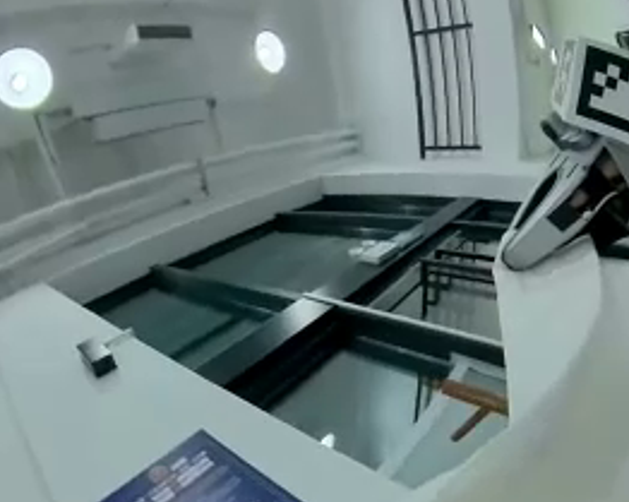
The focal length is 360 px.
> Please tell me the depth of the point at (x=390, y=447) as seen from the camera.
The depth is 1.152 metres.
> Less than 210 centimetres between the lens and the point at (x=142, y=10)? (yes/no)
No
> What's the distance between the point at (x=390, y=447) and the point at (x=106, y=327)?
1.251 metres or so.
